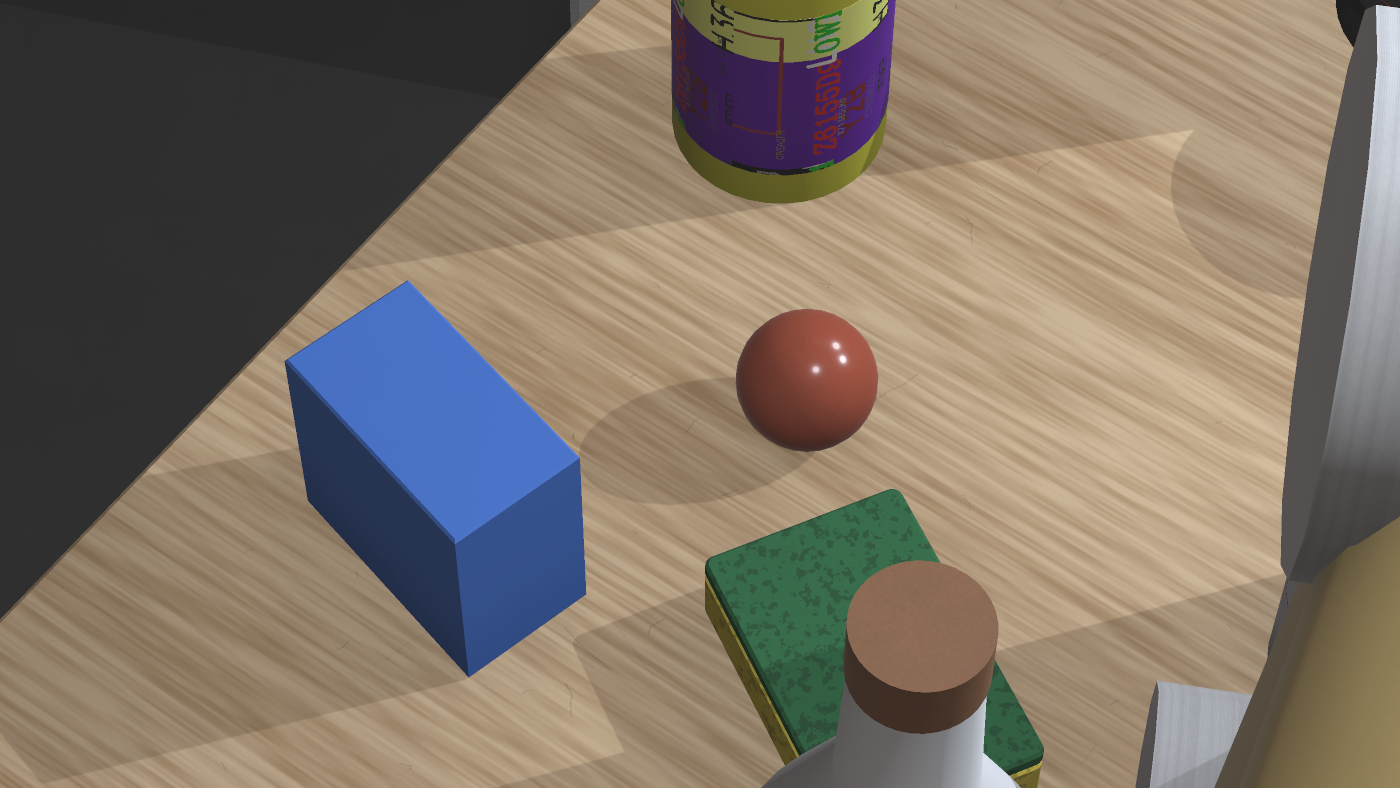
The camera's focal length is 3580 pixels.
What's the distance to the box near [439, 476] from the camera position? Answer in cm. A rough figure will do. Answer in JSON.

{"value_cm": 99}

Measure the straight-line distance from the ball near [806, 380] to the box near [439, 476]. Answer in cm. A rough figure will do. Answer in JSON.

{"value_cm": 12}

does the camera sit more than 55 centimeters from point [805, 734]
Answer in JSON.

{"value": true}

